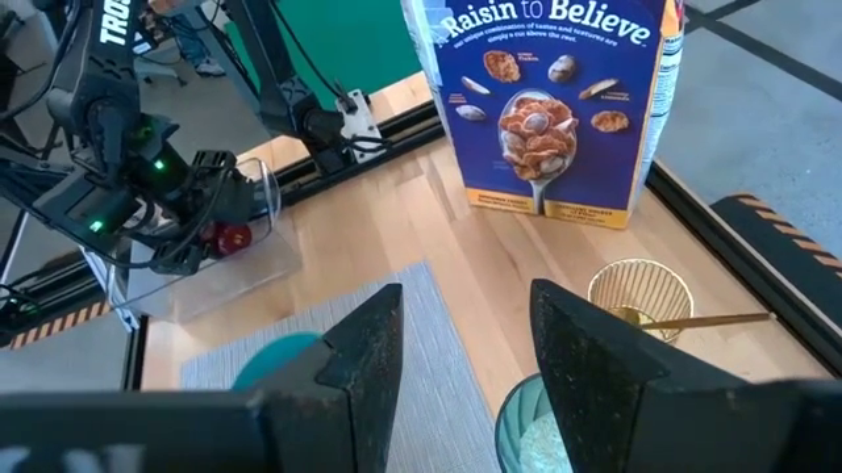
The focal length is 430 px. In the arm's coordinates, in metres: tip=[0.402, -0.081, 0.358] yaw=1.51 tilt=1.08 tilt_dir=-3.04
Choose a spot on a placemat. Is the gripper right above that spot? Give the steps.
Placemat: pixel (442, 434)
Going straight down, the gripper lands: below the picture
Gap right in the picture: about -0.094 m
Gap up in the picture: about 0.065 m
Picture right, in the arm's axes = (cos(yaw), sin(yaw)) = (cos(1.51), sin(1.51)) = (0.061, 0.998)
Picture up, in the arm's axes = (-sin(yaw), cos(yaw)) = (-0.998, 0.061)
Move = gap right * picture right + gap up * picture up = -0.094 * (0.061, 0.998) + 0.065 * (-0.998, 0.061) = (-0.071, -0.090) m
Target = tip + move = (0.402, -0.081) + (-0.071, -0.090) = (0.331, -0.171) m
Length of the move = sqrt((-0.071)^2 + (-0.090)^2) = 0.115 m
Lined up (within 0.02 m)? 0.115 >= 0.02, so no
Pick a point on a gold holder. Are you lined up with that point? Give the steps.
Gold holder: pixel (636, 288)
Going straight down, the gripper lands: below the picture
Gap right in the picture: about 0.114 m
Gap up in the picture: about 0.158 m
Picture right, in the arm's axes = (cos(yaw), sin(yaw)) = (cos(1.51), sin(1.51)) = (0.061, 0.998)
Picture up, in the arm's axes = (-sin(yaw), cos(yaw)) = (-0.998, 0.061)
Move = gap right * picture right + gap up * picture up = 0.114 * (0.061, 0.998) + 0.158 * (-0.998, 0.061) = (-0.151, 0.123) m
Target = tip + move = (0.402, -0.081) + (-0.151, 0.123) = (0.251, 0.042) m
Length of the move = sqrt((-0.151)^2 + 0.123^2) = 0.195 m
Lined up (within 0.02 m)? 0.195 >= 0.02, so no
